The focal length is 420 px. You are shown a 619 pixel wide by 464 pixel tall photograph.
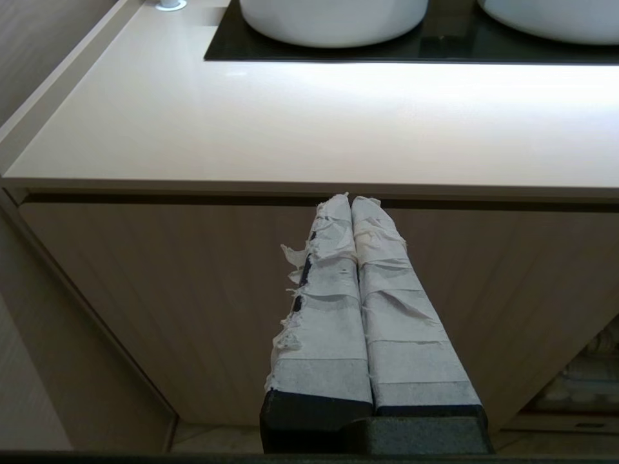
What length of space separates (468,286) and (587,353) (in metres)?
0.637

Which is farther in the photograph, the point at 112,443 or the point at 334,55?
the point at 112,443

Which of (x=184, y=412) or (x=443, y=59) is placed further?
(x=184, y=412)

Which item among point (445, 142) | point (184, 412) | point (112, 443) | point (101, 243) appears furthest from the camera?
point (184, 412)

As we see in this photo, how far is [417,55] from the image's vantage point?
0.635 meters

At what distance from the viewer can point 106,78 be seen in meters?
0.601

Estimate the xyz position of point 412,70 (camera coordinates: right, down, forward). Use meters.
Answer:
(0.148, -0.232, 0.603)

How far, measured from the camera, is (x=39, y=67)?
60.2 centimetres

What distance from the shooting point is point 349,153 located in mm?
481

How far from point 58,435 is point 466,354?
0.702 metres

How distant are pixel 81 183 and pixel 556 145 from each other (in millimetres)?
539

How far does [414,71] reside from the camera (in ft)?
1.977

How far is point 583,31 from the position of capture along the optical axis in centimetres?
61.3

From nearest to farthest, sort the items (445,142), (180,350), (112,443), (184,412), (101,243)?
(445,142), (101,243), (180,350), (112,443), (184,412)

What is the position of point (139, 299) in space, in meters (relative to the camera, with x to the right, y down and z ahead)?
(-0.257, 0.102, 0.639)

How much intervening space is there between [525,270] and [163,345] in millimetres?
606

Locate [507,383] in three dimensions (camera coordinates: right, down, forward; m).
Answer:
(0.393, 0.299, 0.817)

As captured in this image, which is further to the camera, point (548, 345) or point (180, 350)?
point (180, 350)

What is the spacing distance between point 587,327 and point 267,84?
1.974 ft

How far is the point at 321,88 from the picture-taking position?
57.5 centimetres

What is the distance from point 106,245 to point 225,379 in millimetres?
444

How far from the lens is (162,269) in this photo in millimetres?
575

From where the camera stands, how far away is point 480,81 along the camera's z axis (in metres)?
0.581
